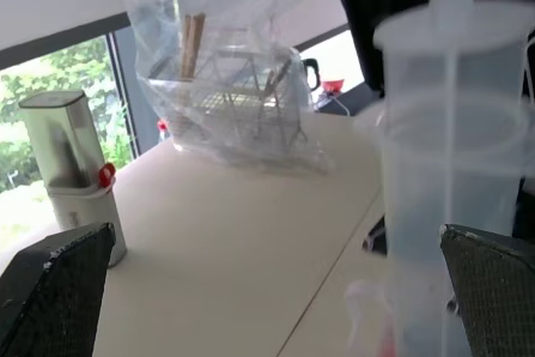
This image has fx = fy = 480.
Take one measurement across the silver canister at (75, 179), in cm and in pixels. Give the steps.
Real size ≈ 5.8 cm
Edges: (47, 188), (98, 172)
Size in pixels = √((98 − 47)² + (188 − 172)²) = 53 px
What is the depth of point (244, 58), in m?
0.595
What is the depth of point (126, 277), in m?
0.510
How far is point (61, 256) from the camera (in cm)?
7.6
